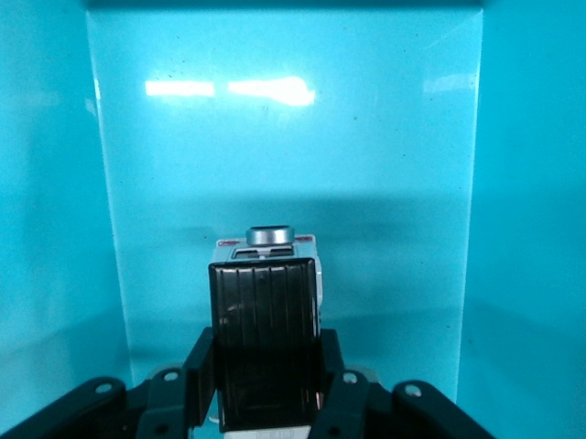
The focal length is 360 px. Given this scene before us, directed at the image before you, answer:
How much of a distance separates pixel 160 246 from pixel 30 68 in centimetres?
10.8

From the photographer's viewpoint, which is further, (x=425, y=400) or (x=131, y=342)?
(x=131, y=342)

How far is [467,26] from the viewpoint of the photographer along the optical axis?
7.87 inches

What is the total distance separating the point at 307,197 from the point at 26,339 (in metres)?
0.151

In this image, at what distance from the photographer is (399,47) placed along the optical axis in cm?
20.0

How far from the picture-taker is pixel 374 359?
23.7cm

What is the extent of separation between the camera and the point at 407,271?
0.746ft

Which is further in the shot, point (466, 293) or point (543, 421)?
point (466, 293)

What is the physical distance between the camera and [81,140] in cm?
18.0

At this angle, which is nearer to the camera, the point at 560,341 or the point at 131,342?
the point at 560,341

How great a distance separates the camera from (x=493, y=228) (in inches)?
8.06

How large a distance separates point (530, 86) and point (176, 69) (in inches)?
7.26

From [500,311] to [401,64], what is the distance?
0.153 m

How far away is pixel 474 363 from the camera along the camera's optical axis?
225 millimetres

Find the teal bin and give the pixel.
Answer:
(54, 182)

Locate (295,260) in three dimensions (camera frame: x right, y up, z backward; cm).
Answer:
(0.0, -1.6, -14.4)

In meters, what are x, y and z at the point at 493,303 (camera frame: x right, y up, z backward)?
(0.117, -0.048, -0.207)

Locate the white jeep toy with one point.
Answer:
(265, 347)

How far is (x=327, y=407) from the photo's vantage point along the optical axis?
9.8cm
